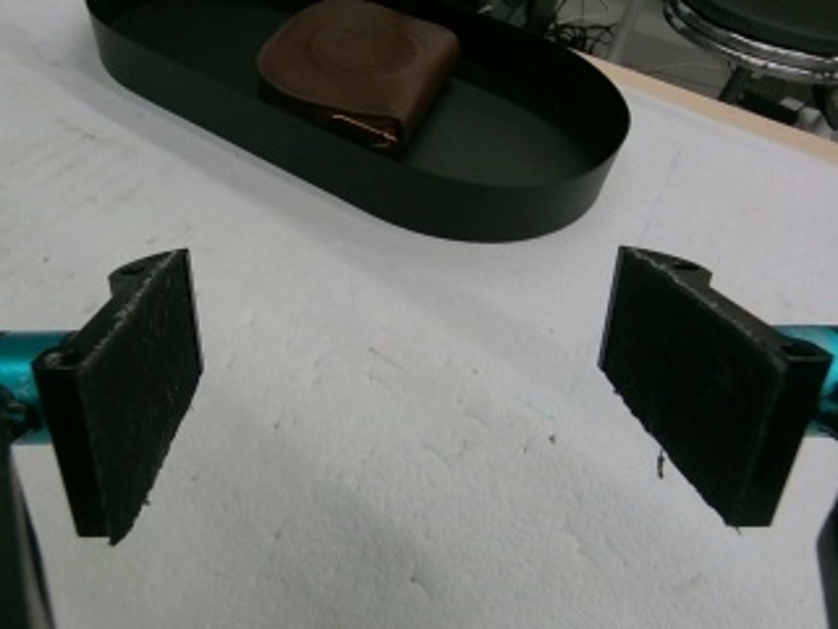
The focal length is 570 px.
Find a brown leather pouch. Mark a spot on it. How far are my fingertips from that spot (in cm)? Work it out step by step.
Where the fingertips would meet: at (400, 347), depth ≈ 11.2 cm
Brown leather pouch: at (354, 64), depth ≈ 26.7 cm
Ahead = object depth - fingertip depth = 26.7 - 11.2 = 15.5 cm
Right of the fingertips ≈ -0.9 cm
Down from the fingertips ≈ -12.4 cm
Straight-line distance = √(ahead² + right² + down²) = √(15.5² + (-0.9)² + (-12.4)²) = 19.9 cm
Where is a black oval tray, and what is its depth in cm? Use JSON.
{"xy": [509, 137], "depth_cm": 29.3}
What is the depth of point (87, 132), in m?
0.26
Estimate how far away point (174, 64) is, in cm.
25.8
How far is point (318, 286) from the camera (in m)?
0.21
